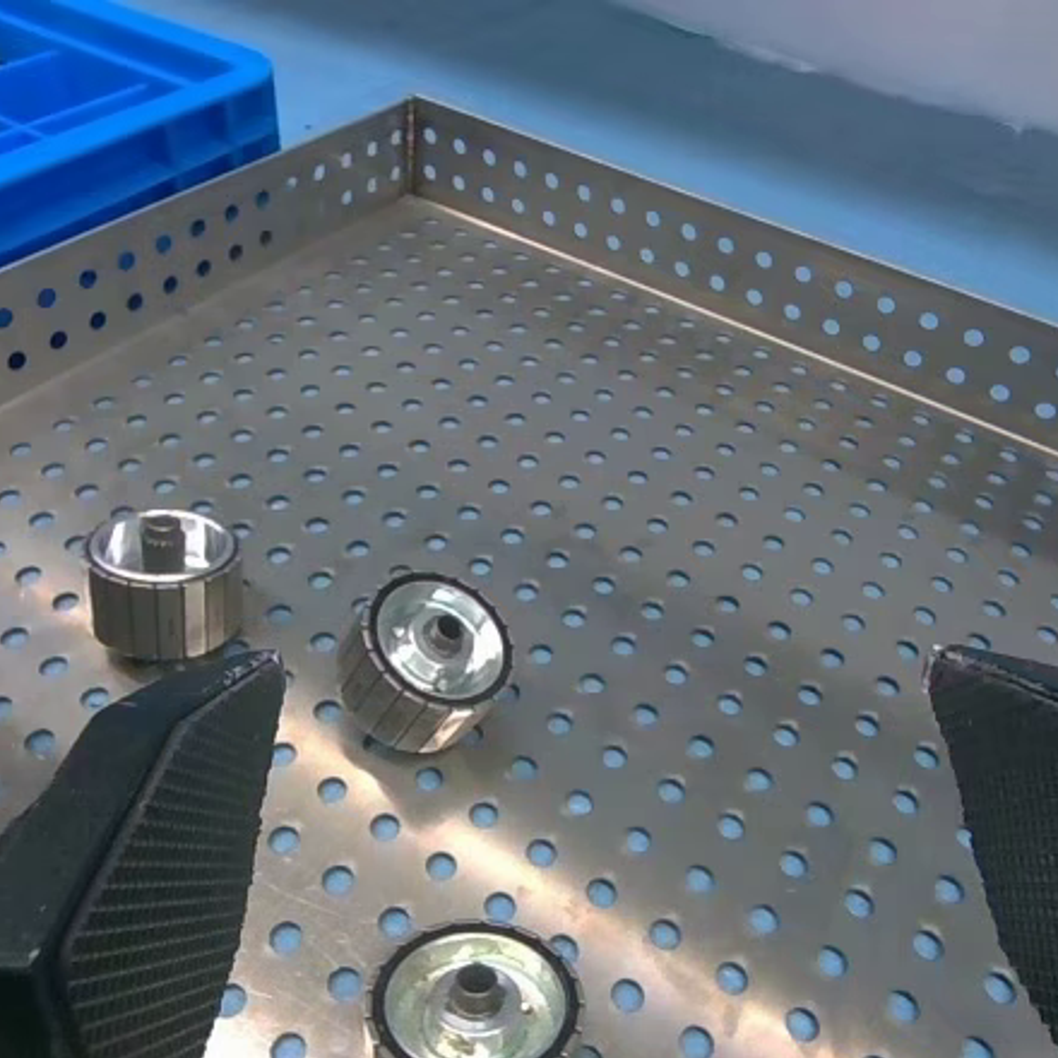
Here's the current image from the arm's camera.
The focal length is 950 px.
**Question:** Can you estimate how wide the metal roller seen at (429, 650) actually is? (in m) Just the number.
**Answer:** 0.04

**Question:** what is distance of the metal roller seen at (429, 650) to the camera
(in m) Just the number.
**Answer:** 0.23

